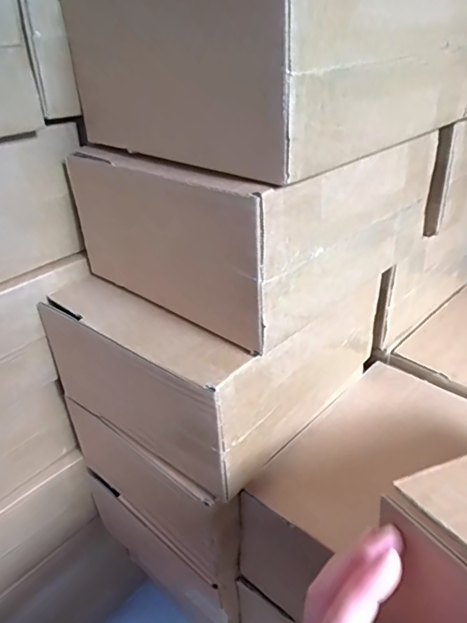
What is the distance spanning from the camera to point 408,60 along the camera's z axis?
34.6 cm

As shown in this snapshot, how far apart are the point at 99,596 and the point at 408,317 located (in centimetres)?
61.7

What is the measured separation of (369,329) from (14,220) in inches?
14.78

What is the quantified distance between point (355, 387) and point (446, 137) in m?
0.284

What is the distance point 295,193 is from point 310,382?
0.658 feet

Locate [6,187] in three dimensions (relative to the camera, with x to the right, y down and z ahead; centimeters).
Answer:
(-19.5, -10.7, 41.1)

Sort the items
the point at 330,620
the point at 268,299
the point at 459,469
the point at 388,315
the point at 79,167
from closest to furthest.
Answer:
the point at 330,620
the point at 459,469
the point at 268,299
the point at 79,167
the point at 388,315

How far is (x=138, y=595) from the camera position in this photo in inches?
31.61

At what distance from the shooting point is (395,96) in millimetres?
351

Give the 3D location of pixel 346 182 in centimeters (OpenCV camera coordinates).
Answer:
(8.6, -9.9, 36.7)

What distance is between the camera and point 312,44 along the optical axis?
0.893ft

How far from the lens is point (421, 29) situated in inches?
13.75

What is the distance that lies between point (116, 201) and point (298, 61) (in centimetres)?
21.2

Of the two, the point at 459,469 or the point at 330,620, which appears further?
the point at 459,469

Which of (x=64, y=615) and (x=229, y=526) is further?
(x=64, y=615)

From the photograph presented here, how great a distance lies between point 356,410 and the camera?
51.0 cm

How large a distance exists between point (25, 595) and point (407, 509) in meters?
0.567

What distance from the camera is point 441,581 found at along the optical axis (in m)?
0.238

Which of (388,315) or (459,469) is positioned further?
(388,315)

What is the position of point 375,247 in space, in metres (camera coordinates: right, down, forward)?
(0.129, -0.059, 0.437)

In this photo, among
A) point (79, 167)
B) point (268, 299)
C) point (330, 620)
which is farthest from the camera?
point (79, 167)

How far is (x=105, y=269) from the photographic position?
1.588 ft

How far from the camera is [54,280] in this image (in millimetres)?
474
